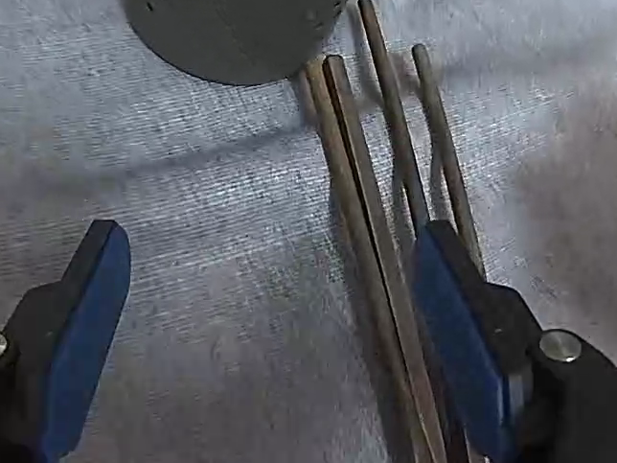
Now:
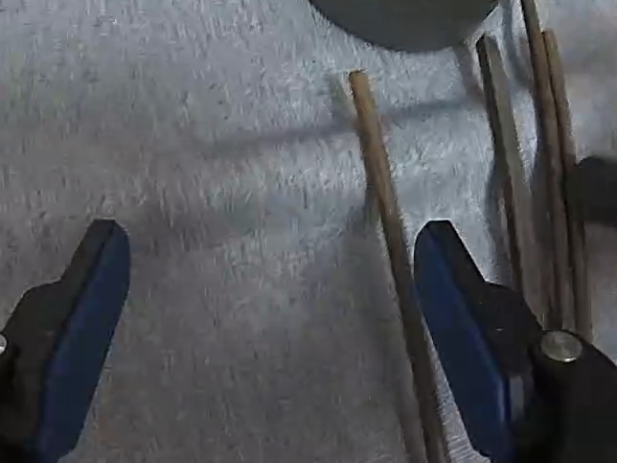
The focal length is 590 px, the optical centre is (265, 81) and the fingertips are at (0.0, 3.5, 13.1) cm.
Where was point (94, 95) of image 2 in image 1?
out of view
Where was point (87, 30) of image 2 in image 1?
out of view
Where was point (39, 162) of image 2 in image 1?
out of view
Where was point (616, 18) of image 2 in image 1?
[477, 28]
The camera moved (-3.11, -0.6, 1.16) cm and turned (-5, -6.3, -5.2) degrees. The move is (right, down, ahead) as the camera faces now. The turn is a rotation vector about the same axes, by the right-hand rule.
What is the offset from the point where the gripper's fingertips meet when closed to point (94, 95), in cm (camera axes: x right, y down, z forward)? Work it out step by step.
Match in image 1: out of view, so can't triangulate
Depth by eye ≈ 16.1 cm
Right of the camera = (x − centre x) × depth ÷ focal length = (94 − 265) × 16.1 ÷ 590 = -4.7 cm
Down from the camera = (y − centre y) × depth ÷ focal length = (95 − 81) × 16.1 ÷ 590 = 0.4 cm
Offset = (right, down, depth) − fingertips = (-4.7, 0.4, 16.1) − (0.0, 3.5, 13.1) = (-4.7, -3.1, 3.0) cm
Would closing now pinch that exact spot? no
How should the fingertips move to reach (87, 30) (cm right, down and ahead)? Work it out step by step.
Match in image 1: out of view, so can't triangulate
Depth by eye ≈ 17.1 cm
Right of the camera ≈ -5.4 cm
Down from the camera ≈ -1.5 cm
Offset = (right, down, depth) − fingertips = (-5.4, -1.5, 17.1) − (0.0, 3.5, 13.1) = (-5.4, -5.0, 4.0) cm
Would closing now pinch that exact spot? no
